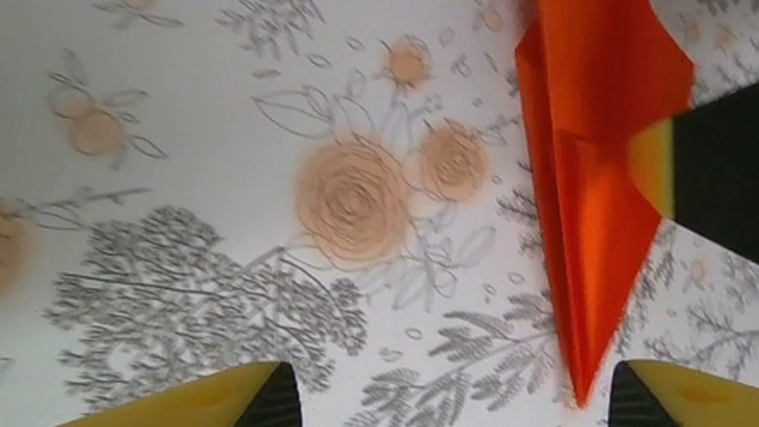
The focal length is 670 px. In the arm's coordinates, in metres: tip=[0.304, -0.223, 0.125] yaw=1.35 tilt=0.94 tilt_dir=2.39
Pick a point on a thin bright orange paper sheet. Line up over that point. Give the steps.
Thin bright orange paper sheet: pixel (601, 67)
Where the gripper would land: (223, 381)
Error right in the image ≈ 0.144 m
Error up in the image ≈ 0.121 m
Image right, in the arm's axes = (cos(yaw), sin(yaw)) = (cos(1.35), sin(1.35)) = (0.219, 0.976)
Image up, in the arm's axes = (-sin(yaw), cos(yaw)) = (-0.976, 0.219)
Move = error right × image right + error up × image up = 0.144 × (0.219, 0.976) + 0.121 × (-0.976, 0.219) = (-0.087, 0.167) m
New position = tip + move = (0.304, -0.223) + (-0.087, 0.167) = (0.217, -0.056) m
Length of the move = √((-0.087)² + 0.167²) = 0.188 m
Lined up before moving (within 0.02 m)? 0.188 ≥ 0.02, so no
